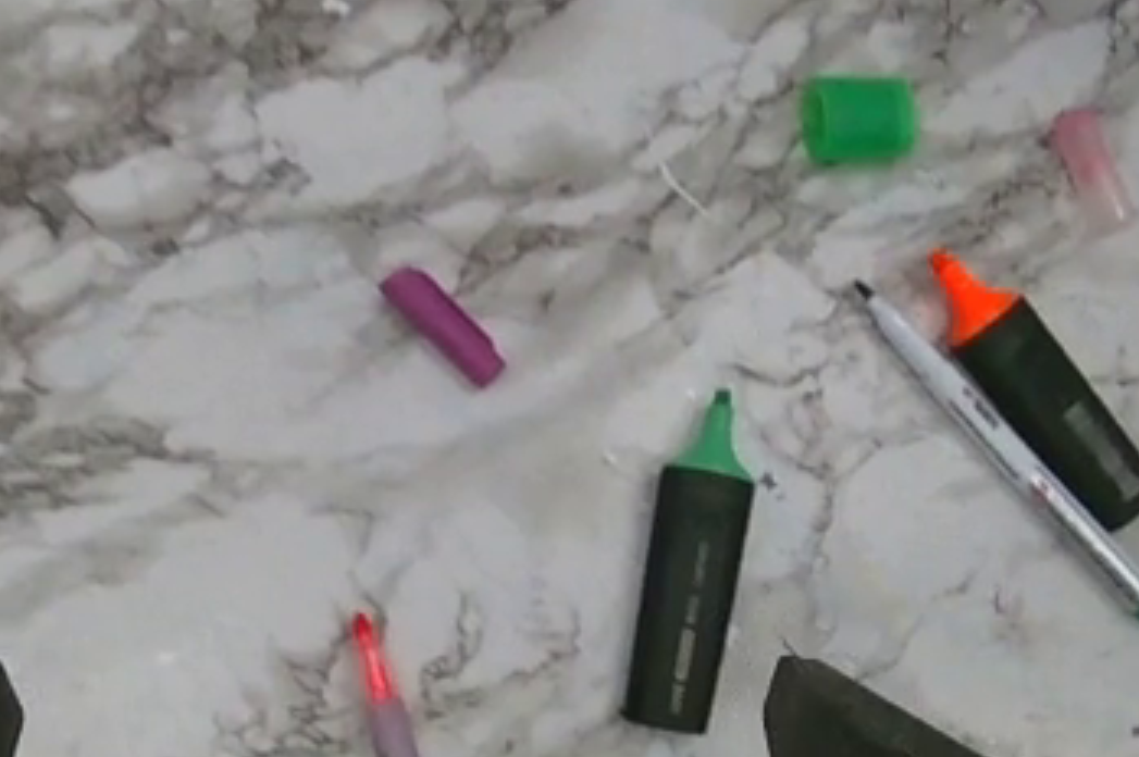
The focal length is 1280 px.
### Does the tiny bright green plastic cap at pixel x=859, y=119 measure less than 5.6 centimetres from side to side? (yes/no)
yes

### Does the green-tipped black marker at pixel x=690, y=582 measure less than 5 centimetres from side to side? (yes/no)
yes

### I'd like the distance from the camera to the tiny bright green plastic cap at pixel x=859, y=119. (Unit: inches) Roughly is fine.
The depth is 15 inches.

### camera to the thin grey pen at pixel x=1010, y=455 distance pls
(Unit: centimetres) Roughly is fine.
The thin grey pen at pixel x=1010, y=455 sits about 38 centimetres away.

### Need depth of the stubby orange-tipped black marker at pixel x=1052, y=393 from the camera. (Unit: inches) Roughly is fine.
It's roughly 15 inches from the lens.

